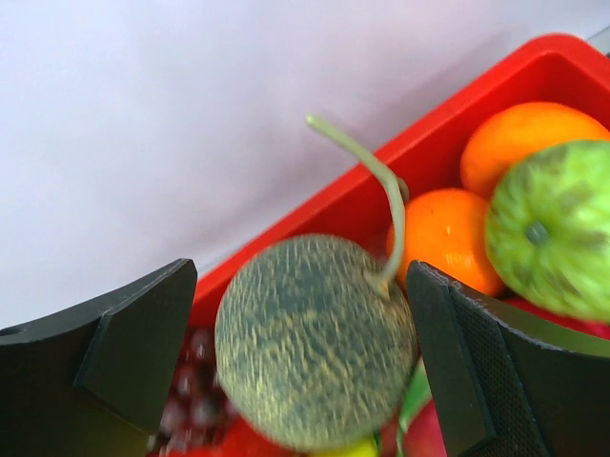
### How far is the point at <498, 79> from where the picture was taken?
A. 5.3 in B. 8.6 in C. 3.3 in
B

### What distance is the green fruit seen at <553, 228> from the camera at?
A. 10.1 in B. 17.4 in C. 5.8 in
C

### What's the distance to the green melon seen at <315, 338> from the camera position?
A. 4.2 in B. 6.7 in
B

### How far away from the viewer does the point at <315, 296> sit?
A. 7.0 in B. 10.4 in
A

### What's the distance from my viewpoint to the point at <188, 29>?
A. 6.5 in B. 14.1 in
A

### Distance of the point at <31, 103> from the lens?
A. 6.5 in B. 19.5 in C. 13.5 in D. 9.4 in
A

